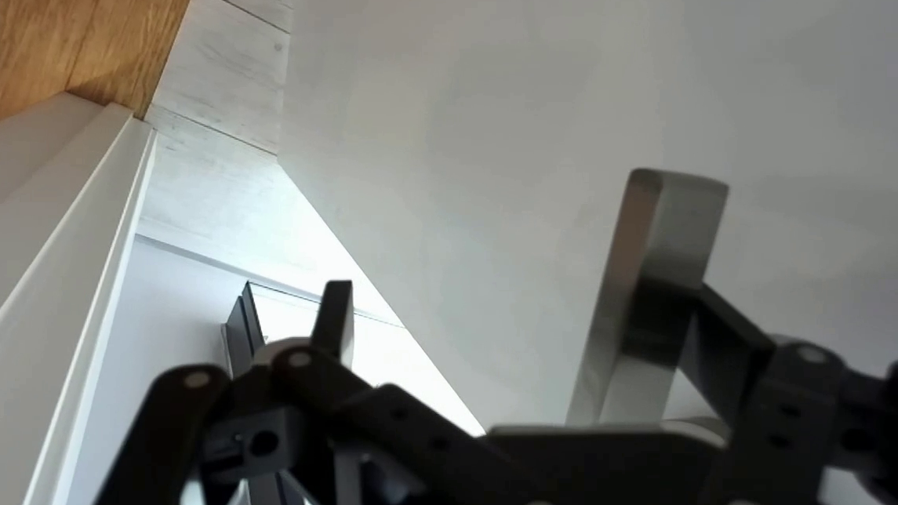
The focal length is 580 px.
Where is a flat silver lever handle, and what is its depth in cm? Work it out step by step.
Pixel: (670, 252)
Edge pixels: (599, 291), (680, 312)
Size in the image = sqrt((680 - 599)^2 + (312 - 291)^2) = 84 px
Actual size: about 2.1 cm
Depth = focal length * actual size / size in the image = 580 * 2.1 / 84 = 14.5 cm
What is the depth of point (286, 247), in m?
1.145
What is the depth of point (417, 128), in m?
0.503
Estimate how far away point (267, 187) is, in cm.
109.5
